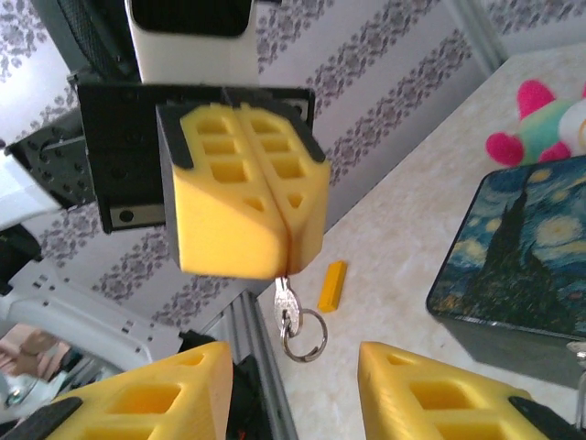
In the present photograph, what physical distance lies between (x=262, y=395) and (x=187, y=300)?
0.335 m

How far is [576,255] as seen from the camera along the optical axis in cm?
25.5

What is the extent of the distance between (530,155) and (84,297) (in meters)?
0.549

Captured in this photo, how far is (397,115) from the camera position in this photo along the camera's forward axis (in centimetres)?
76.3

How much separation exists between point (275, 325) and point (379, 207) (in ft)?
0.919

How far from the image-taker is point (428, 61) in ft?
2.437

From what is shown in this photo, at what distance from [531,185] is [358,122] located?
1.518ft

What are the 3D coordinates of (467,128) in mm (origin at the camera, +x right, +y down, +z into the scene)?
(311, -169, 638)

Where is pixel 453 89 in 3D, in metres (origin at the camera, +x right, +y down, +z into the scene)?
(0.347, -0.290, 0.772)

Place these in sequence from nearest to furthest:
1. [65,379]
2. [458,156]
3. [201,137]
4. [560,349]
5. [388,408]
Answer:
[388,408], [201,137], [560,349], [458,156], [65,379]

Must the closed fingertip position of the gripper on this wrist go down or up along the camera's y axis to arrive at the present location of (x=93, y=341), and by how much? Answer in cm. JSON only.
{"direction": "down", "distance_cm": 9.4}

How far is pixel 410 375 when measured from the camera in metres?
0.072

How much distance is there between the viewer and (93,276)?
27.83 inches

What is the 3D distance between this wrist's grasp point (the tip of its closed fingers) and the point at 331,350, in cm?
41.5

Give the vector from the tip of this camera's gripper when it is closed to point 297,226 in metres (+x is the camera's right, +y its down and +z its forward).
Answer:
(0.000, -0.035, 0.003)

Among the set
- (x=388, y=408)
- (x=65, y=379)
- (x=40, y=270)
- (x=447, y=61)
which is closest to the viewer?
(x=388, y=408)

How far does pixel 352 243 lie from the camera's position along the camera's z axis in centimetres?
63.5

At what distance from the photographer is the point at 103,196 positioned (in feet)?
0.489

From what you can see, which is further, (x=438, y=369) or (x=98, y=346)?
(x=98, y=346)

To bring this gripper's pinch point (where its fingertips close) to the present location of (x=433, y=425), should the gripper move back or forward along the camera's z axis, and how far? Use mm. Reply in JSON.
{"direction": "back", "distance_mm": 37}

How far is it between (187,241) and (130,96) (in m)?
0.065

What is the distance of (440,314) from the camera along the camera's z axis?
0.300 meters

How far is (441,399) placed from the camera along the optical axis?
0.072 m

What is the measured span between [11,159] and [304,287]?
47.8 cm

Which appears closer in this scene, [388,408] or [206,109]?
[388,408]

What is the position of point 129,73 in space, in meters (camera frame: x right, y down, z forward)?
(-0.088, -0.080, 0.191)

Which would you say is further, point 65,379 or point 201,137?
point 65,379
